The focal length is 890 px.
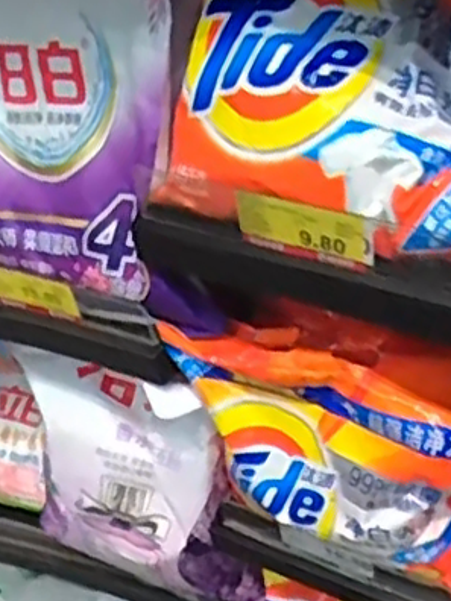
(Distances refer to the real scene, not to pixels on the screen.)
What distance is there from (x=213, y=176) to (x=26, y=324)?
0.27 m

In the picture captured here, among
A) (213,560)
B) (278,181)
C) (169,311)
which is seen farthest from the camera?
(213,560)

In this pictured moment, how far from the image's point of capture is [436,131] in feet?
1.70

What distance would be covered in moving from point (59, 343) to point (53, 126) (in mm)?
178

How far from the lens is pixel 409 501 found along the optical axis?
635 mm

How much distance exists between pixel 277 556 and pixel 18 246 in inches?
13.53

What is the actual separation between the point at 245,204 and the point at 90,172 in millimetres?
164

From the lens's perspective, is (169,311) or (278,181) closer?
(278,181)

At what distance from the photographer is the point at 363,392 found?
62.0cm

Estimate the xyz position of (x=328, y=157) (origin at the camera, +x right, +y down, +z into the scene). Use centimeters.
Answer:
(6.0, -8.1, 53.0)

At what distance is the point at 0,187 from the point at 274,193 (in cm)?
27.0

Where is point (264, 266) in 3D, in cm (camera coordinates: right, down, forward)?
(2.6, -2.1, 58.2)

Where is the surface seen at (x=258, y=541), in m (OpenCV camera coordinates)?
(0.030, 0.219, 0.794)

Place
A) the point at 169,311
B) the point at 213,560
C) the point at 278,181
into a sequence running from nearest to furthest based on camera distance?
the point at 278,181, the point at 169,311, the point at 213,560

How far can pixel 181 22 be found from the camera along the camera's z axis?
2.164 feet

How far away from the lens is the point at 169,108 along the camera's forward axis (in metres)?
0.62

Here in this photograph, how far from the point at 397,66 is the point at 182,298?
0.754 feet

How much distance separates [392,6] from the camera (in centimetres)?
54.5

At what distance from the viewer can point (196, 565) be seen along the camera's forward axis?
0.85 m

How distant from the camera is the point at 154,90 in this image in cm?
62.3

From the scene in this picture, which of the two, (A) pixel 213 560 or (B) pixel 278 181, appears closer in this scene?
(B) pixel 278 181

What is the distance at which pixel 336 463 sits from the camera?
2.150 ft
